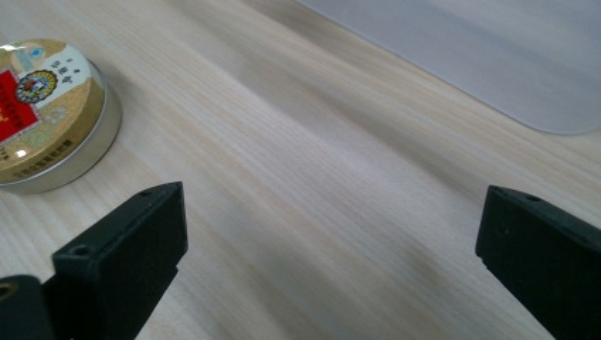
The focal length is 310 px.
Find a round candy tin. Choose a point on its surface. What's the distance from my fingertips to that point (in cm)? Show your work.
Where the fingertips would meet: at (324, 187), depth ≈ 11.2 cm
Round candy tin: at (58, 102), depth ≈ 12.7 cm
Forward = object depth - fingertip depth = 12.7 - 11.2 = 1.5 cm
Right of the fingertips ≈ -10.9 cm
Down from the fingertips ≈ -3.4 cm
Distance = sqrt(forward^2 + right^2 + down^2) = sqrt(1.5^2 + (-10.9)^2 + (-3.4)^2) = 11.5 cm
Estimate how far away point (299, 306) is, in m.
0.113
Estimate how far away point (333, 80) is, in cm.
15.4
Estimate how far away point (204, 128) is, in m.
0.146
